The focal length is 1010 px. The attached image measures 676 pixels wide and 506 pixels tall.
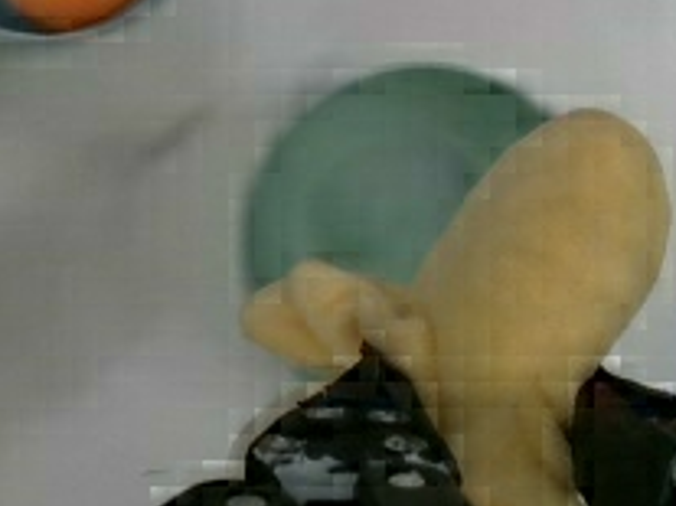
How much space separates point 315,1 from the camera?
404 millimetres

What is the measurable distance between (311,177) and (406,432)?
272 millimetres

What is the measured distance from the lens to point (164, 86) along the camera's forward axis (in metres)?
0.403

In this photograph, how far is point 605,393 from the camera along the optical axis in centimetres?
15.7

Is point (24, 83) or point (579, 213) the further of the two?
point (24, 83)

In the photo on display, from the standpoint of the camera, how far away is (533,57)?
40.5cm

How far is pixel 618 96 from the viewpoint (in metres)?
0.405

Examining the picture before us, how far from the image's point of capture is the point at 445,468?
0.400ft

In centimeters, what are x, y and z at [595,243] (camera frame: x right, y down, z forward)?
(4.1, -0.2, 16.4)

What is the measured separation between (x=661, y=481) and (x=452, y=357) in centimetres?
3.7

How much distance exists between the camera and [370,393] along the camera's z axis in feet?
0.481

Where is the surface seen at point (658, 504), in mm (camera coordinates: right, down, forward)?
(42, 33, 137)

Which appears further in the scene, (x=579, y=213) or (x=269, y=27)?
(x=269, y=27)

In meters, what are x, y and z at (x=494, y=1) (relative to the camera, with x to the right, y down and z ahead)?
(0.063, -0.101, 0.405)

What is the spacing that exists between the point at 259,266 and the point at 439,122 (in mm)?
91

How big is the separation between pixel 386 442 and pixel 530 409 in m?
0.035

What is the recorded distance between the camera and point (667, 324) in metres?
0.399

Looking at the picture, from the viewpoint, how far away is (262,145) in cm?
40.0

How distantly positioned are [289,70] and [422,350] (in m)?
0.261

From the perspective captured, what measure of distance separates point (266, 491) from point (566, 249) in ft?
0.237

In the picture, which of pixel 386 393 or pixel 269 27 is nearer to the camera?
pixel 386 393
